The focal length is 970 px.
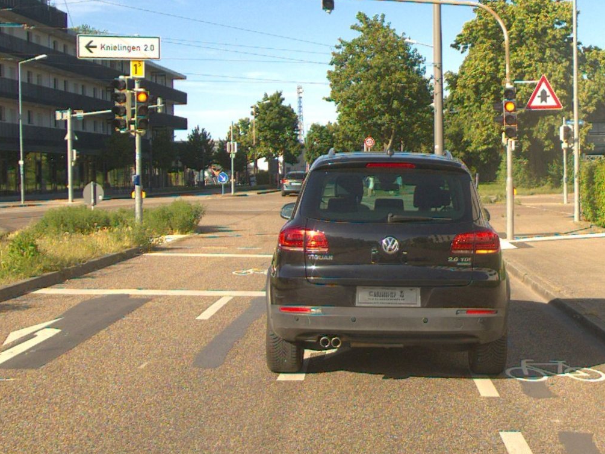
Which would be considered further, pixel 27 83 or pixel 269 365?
pixel 27 83

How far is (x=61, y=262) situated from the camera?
46.2ft

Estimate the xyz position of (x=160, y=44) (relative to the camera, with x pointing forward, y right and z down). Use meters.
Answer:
(21.83, -3.13, -3.87)

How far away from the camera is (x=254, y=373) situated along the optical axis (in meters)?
7.55

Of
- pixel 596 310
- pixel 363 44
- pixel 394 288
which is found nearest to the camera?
pixel 394 288

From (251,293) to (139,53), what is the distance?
10.6 metres

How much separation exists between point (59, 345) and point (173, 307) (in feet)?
8.06

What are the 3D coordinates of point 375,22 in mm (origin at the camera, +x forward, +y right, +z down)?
(71245, 5354, -14436)

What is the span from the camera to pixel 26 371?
304 inches

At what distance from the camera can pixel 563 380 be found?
7.22m

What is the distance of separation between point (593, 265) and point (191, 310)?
22.2 ft

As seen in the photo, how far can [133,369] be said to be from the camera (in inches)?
305

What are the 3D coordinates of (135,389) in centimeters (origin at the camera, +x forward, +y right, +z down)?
(708, -116, 109)

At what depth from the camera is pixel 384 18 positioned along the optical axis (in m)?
70.2

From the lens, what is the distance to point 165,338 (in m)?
9.20

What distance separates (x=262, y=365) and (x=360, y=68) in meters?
62.6

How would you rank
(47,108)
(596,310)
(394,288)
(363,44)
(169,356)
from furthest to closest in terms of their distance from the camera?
(47,108), (363,44), (596,310), (169,356), (394,288)

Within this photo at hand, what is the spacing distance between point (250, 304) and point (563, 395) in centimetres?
533

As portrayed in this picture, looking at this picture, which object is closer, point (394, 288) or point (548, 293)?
point (394, 288)

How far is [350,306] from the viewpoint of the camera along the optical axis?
691cm

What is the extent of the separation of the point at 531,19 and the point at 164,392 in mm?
46629

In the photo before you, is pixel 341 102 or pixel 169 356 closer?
pixel 169 356

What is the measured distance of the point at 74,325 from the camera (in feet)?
32.8
